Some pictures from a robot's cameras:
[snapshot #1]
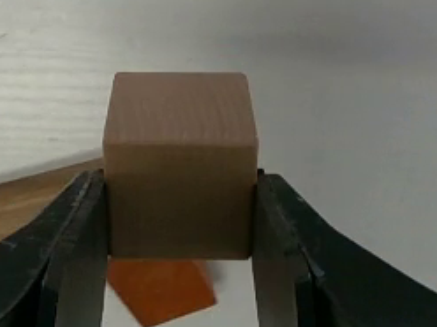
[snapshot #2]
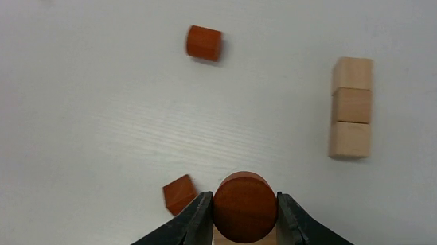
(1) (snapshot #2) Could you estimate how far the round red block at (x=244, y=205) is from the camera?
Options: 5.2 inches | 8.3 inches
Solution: 5.2 inches
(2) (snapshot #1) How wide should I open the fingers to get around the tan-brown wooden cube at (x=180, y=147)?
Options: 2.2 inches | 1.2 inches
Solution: 1.2 inches
